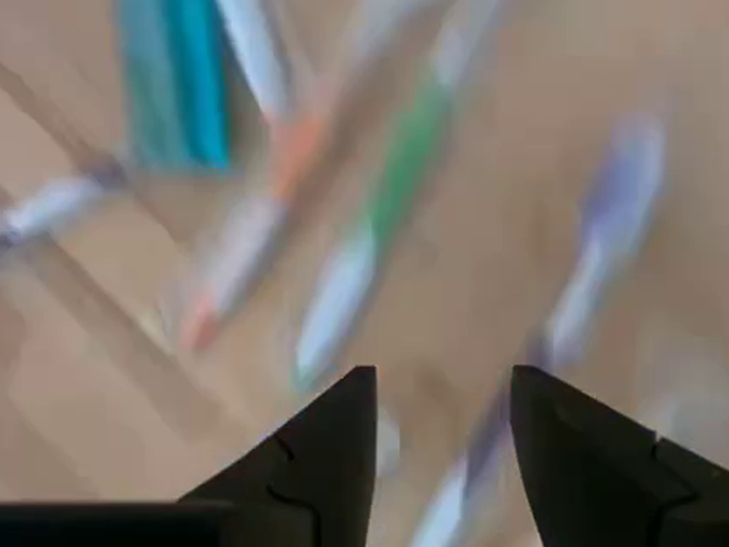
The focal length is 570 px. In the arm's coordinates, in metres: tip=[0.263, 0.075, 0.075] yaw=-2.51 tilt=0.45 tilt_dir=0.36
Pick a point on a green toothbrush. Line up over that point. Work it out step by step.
Green toothbrush: pixel (423, 127)
Going straight down, the gripper lands at: (528, 292)
Offset right in the image ≈ -0.036 m
Offset up in the image ≈ 0.051 m
Image right, in the arm's axes = (cos(yaw), sin(yaw)) = (cos(-2.51), sin(-2.51)) = (-0.807, -0.590)
Image up, in the arm's axes = (-sin(yaw), cos(yaw)) = (0.590, -0.807)
Move = offset right × image right + offset up × image up = -0.036 × (-0.807, -0.590) + 0.051 × (0.590, -0.807) = (0.059, -0.020) m
Target = tip + move = (0.263, 0.075) + (0.059, -0.020) = (0.322, 0.055) m
Length of the move = √(0.059² + (-0.020)²) = 0.062 m
Already lined up (within 0.02 m)? 0.062 ≥ 0.02, so no
